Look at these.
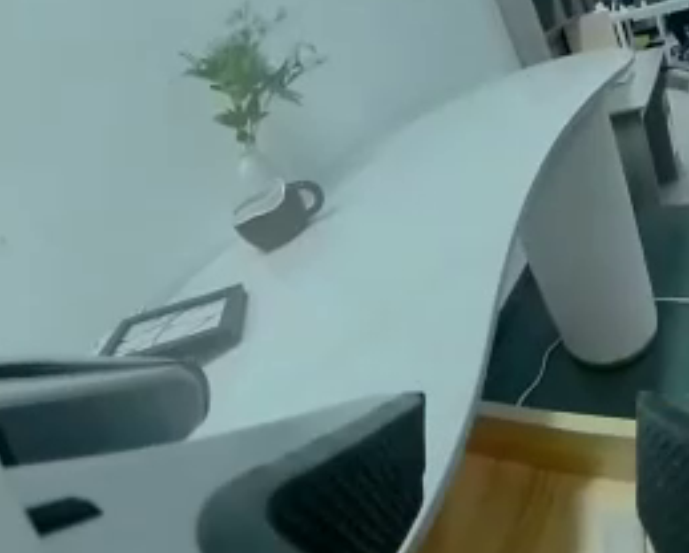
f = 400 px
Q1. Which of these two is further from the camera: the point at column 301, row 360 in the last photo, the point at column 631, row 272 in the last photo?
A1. point at column 631, row 272 in the last photo

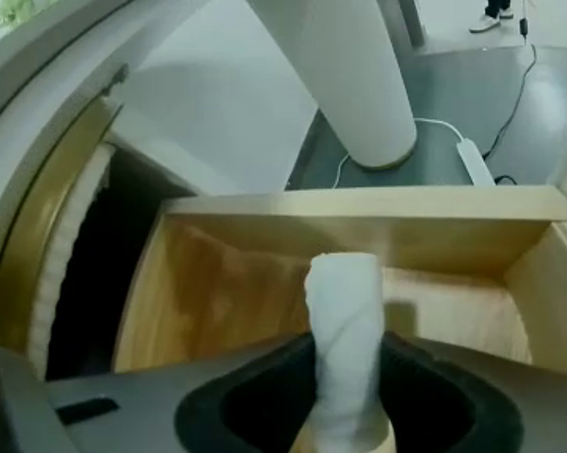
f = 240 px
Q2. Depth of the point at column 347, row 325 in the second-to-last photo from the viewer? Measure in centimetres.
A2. 32.8

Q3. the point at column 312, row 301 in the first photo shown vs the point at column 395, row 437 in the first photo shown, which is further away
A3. point at column 312, row 301 in the first photo shown

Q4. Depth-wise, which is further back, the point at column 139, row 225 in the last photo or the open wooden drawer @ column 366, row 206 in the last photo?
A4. point at column 139, row 225 in the last photo

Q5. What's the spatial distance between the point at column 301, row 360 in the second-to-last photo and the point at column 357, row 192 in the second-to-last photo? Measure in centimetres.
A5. 33.2

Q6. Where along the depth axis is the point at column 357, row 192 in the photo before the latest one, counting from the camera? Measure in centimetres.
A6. 59.8

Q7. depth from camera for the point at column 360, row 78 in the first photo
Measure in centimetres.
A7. 83.2

